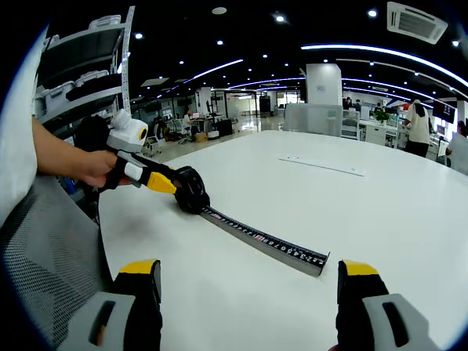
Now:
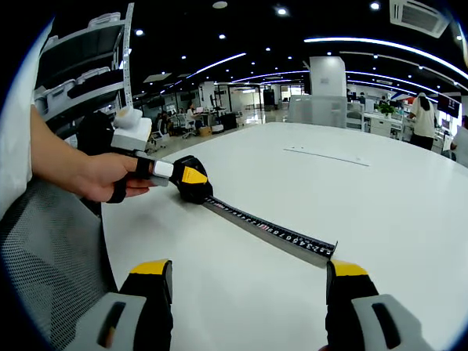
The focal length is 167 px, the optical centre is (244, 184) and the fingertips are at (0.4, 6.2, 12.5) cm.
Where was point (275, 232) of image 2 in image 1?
[270, 242]
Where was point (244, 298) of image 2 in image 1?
[241, 306]
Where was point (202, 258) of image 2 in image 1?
[200, 267]
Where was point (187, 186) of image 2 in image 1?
[185, 196]
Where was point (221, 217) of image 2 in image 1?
[218, 227]
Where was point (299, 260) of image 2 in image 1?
[294, 270]
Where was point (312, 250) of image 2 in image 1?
[305, 260]
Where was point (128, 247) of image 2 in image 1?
[128, 254]
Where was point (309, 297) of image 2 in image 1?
[305, 307]
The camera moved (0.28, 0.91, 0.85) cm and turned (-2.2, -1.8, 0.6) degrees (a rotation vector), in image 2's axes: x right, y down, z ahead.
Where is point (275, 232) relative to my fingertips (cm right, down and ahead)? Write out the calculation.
Same point in image 1: (270, 242)
Lens distortion: small
Corrected for the turn = (270, 242) rotated by (2.2, 1.8, -0.6) degrees = (276, 235)
Shift in y = 235 - 232 = 3 px, too small to triangulate
Estimated depth ≈ 21.6 cm
Right of the camera ≈ 4.2 cm
Down from the camera ≈ 6.5 cm
Offset = (right, down, depth) - fingertips = (4.2, 6.5, 21.6) - (0.4, 6.2, 12.5) = (3.8, 0.3, 9.1) cm
Between the fingers? no
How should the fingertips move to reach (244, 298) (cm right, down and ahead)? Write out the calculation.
Same point in image 1: (241, 306)
Lens distortion: too large to triangulate
Estimated depth ≈ 14.6 cm
Right of the camera ≈ 0.0 cm
Down from the camera ≈ 12.1 cm
Offset = (right, down, depth) - fingertips = (0.0, 12.1, 14.6) - (0.4, 6.2, 12.5) = (-0.4, 5.9, 2.1) cm
Between the fingers? no
